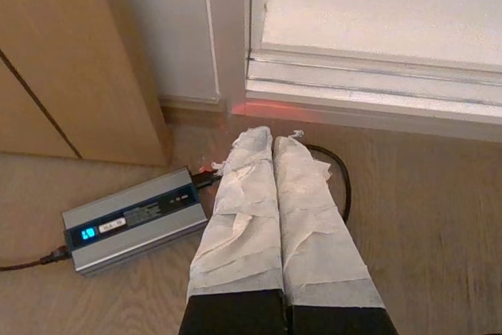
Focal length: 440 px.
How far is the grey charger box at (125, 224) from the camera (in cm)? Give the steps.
Physical span ≈ 20.7 cm
Opposite edges: (68, 246), (198, 197)
Apparent span = √((198 − 68)² + (246 − 197)²) = 139 px
Distance from the camera = focal length × physical span / apparent span = 440 × 20.7 / 139 = 65.5 cm
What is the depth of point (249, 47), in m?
0.737
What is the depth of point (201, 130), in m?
0.797
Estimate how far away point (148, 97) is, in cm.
58.2
